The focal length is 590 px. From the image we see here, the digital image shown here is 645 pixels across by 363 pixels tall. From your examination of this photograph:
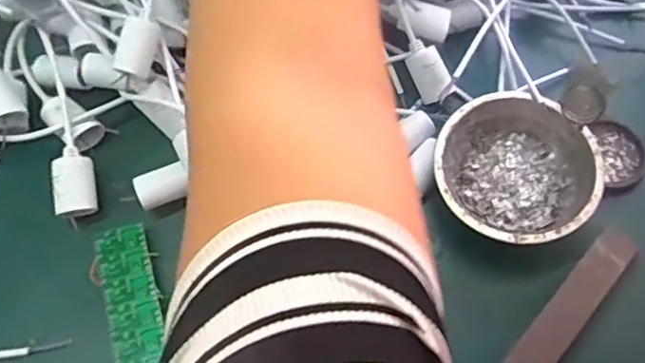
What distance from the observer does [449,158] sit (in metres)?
0.458

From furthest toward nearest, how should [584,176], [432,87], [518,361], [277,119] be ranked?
[432,87]
[584,176]
[518,361]
[277,119]

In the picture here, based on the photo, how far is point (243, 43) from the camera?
0.229 meters

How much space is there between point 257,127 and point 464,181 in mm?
275

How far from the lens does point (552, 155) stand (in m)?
0.461

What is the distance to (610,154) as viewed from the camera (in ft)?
1.508

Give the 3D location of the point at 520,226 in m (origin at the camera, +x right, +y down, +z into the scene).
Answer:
(0.155, 0.035, 0.440)

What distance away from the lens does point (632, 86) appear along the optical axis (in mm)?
490

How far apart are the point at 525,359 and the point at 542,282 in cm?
8.7

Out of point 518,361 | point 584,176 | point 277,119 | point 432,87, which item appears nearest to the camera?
point 277,119

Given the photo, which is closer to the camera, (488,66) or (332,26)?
(332,26)

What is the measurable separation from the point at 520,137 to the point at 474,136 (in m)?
0.038

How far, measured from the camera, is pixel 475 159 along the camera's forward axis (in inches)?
18.45

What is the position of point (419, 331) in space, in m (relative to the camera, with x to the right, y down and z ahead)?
(0.029, 0.044, 0.172)

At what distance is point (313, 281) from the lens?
170mm

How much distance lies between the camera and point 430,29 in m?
0.501

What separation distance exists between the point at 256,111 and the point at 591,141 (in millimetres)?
309

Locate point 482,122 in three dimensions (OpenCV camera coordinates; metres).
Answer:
(0.135, -0.050, 0.476)

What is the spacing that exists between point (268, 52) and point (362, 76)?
39mm

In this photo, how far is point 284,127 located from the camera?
22.4cm

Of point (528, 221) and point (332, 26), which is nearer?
point (332, 26)

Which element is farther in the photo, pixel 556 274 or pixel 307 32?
pixel 556 274
